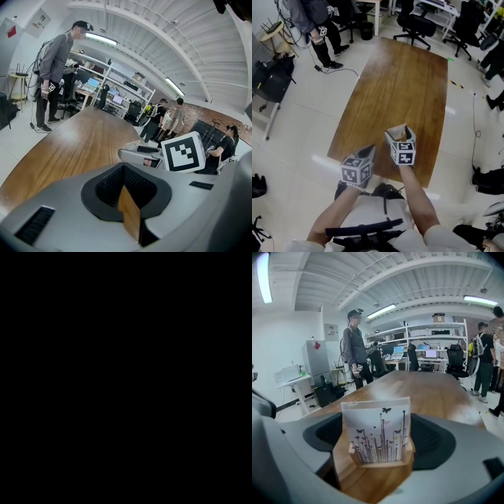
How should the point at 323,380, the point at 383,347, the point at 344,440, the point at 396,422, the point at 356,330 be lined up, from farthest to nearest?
the point at 383,347 → the point at 323,380 → the point at 356,330 → the point at 344,440 → the point at 396,422

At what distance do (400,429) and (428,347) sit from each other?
2.755 metres

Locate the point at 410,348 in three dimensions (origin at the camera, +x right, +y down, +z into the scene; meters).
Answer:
(0.712, -0.643, 1.506)

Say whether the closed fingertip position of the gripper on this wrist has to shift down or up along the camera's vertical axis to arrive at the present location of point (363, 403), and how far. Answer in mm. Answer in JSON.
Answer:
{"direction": "up", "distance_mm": 25}

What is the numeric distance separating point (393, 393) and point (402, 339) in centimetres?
256.7

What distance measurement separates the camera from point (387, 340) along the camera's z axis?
292.4 cm

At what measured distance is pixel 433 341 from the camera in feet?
9.450

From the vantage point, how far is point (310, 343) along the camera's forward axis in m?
1.253

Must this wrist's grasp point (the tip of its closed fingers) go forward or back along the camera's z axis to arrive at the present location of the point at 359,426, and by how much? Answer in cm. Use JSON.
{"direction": "back", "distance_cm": 3.4}

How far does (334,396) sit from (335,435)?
1.794 metres

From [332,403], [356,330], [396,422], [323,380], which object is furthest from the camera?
[323,380]

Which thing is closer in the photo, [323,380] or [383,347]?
[323,380]

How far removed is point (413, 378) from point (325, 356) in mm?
2035

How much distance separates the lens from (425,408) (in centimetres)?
24.7

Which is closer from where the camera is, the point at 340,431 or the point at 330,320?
the point at 340,431

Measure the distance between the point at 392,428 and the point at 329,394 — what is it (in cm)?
176.9

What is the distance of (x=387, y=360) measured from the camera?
1901mm

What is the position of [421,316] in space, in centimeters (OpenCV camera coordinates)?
(183.1, -256.3, 230.5)

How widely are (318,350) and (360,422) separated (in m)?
2.107

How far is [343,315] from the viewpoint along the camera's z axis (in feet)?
6.864

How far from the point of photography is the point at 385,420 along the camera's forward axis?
72 mm

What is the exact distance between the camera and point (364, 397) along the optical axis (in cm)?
37.0

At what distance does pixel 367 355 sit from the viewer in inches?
70.30

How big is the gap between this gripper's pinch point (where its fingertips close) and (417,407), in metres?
0.233

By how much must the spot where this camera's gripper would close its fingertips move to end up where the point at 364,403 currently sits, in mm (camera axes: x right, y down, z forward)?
(-5, -24, -32)

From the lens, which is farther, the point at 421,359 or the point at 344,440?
the point at 421,359

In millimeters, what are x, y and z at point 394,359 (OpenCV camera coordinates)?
(469, -537, 2049)
